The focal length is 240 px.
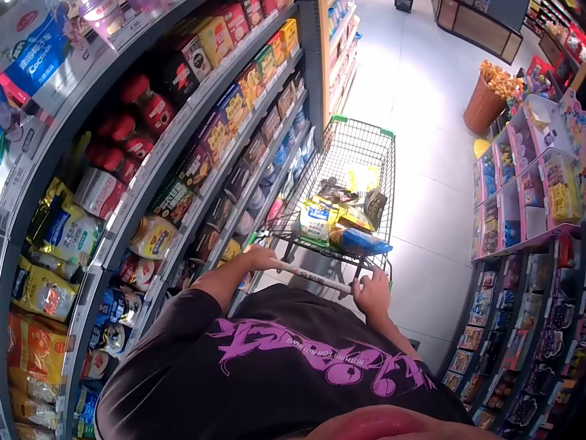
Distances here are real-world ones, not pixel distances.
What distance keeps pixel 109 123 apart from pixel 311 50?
1021 millimetres

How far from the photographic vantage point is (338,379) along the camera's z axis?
0.248 m

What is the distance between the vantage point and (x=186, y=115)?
541 mm

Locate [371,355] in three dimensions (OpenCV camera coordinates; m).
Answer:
(0.123, 0.204, 0.312)

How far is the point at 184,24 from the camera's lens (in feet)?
1.598

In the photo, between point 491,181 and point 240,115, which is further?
point 491,181

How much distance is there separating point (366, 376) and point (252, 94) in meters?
0.926

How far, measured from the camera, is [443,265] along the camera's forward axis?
183.5 centimetres

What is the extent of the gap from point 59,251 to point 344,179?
1371 millimetres

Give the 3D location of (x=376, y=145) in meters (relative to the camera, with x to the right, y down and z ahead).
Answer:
(0.495, -0.424, 1.313)

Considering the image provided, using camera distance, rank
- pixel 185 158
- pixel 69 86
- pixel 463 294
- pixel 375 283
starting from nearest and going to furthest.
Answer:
pixel 69 86 → pixel 185 158 → pixel 375 283 → pixel 463 294

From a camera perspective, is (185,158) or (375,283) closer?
(185,158)

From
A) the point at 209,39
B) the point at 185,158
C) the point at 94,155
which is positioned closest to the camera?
the point at 94,155

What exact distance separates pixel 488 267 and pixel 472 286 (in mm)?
197

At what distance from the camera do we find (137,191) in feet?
1.626

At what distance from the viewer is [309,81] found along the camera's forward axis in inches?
49.11

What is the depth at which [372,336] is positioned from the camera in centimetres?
36.5

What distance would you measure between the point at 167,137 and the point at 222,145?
0.276 meters

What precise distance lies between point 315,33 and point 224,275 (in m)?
1.112

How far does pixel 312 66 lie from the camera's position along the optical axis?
1.117 m

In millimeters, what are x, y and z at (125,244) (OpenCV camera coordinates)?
(-416, 69, 503)

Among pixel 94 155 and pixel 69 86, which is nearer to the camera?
pixel 69 86

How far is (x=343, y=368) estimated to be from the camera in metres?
0.275
